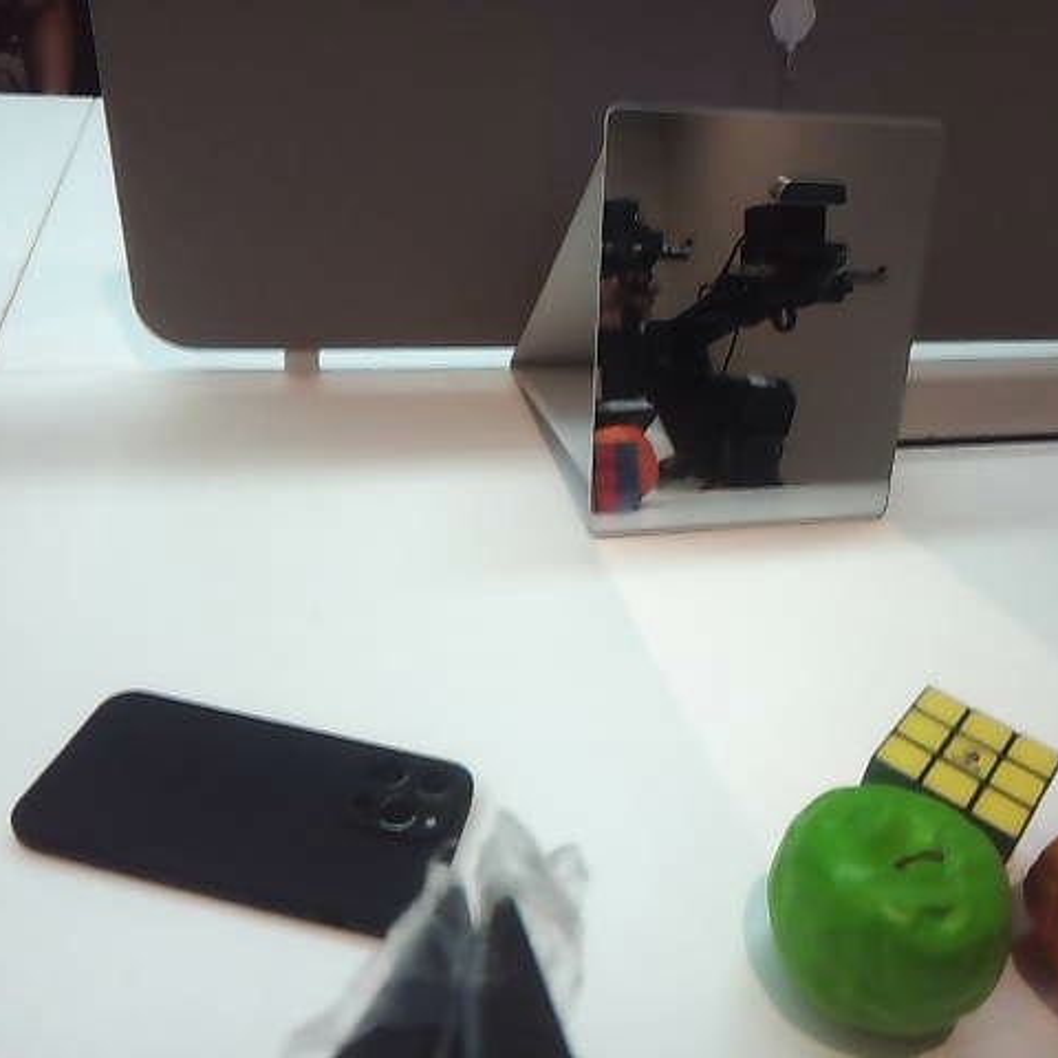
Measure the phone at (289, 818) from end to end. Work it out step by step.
Real span ≈ 16.1 cm
Opposite edges: (54, 762), (448, 857)
Span in the image = √((448 - 54)² + (857 - 762)²) = 405 px
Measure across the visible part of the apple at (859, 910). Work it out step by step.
Real span ≈ 7.6 cm
Opposite edges: (770, 910), (1010, 910)
Span in the image = 1010 - 770 = 240 px
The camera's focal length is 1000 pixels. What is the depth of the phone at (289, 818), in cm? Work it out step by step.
Depth = focal length × real span / span in the image = 1000 × 16.1 / 405 = 39.8 cm
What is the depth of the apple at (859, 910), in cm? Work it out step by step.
Depth = focal length × real span / span in the image = 1000 × 7.6 / 240 = 31.7 cm
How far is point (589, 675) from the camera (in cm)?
48.5
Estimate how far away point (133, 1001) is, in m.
0.33
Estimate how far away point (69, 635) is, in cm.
46.6
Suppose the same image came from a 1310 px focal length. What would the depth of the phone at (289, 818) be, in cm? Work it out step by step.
Depth = focal length × real span / span in the image = 1310 × 16.1 / 405 = 52.1 cm
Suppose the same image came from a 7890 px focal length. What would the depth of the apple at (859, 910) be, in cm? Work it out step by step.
Depth = focal length × real span / span in the image = 7890 × 7.6 / 240 = 249.8 cm
